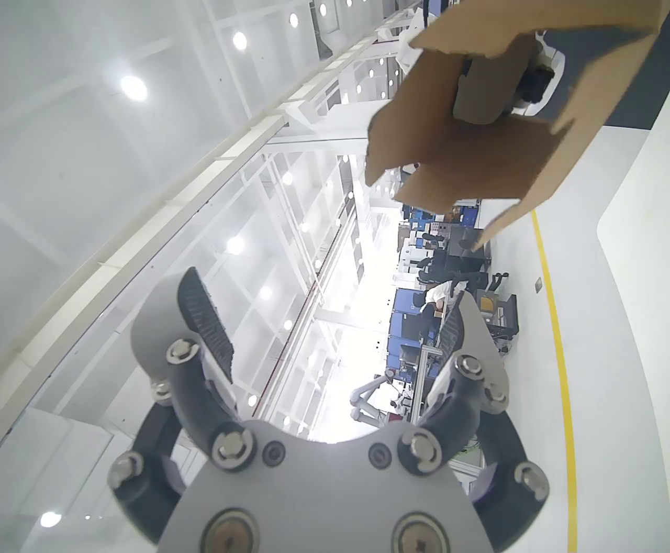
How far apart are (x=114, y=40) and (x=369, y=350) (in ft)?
45.900

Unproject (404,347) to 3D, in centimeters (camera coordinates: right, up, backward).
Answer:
(121.8, -105.2, -389.5)

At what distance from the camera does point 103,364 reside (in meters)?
5.954

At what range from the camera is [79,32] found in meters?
4.455

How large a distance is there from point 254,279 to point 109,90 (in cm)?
703.9

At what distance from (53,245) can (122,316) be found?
7.025 feet

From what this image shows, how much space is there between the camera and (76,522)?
518.9cm

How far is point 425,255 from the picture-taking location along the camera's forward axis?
4765mm

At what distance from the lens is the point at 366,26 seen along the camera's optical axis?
12222 mm

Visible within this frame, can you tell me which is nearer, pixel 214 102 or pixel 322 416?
pixel 214 102

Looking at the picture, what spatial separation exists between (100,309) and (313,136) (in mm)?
7452

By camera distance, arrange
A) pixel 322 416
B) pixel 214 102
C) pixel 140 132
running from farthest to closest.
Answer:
pixel 322 416
pixel 214 102
pixel 140 132

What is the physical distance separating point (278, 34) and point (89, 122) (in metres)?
7.829

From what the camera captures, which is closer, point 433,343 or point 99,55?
point 433,343

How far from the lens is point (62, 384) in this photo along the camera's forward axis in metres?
5.159

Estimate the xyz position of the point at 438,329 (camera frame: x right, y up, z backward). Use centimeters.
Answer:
(142.4, -63.0, -316.1)

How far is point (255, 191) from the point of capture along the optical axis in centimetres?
959.8

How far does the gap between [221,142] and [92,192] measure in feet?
13.245

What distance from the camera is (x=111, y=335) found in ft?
19.595

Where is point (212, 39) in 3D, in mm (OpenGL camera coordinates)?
(-3460, 7256, -7018)

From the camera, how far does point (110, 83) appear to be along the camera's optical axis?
524.1 cm

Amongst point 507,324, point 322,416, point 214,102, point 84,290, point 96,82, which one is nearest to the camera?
point 507,324

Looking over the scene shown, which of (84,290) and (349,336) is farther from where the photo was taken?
(349,336)
